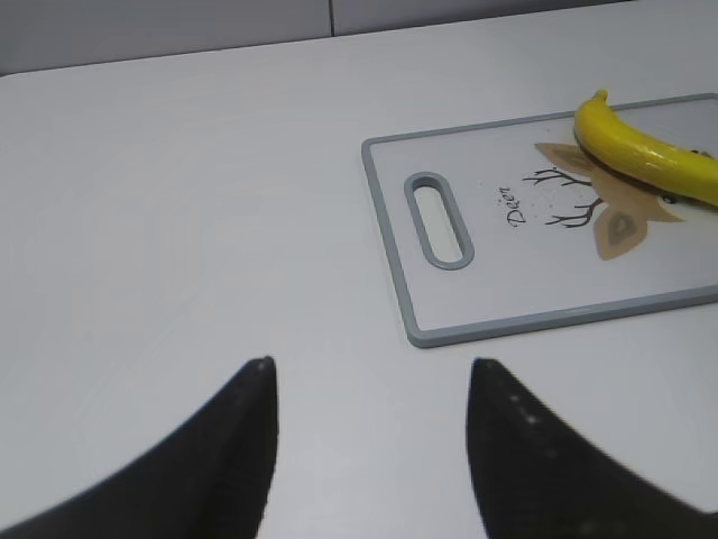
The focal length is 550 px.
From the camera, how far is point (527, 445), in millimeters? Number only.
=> 83
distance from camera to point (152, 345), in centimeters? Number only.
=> 38.2
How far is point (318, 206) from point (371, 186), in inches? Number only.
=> 1.9
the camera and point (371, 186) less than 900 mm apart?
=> Yes
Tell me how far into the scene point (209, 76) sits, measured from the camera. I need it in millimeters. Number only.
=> 597
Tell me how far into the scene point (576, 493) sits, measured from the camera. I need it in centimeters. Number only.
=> 7.0
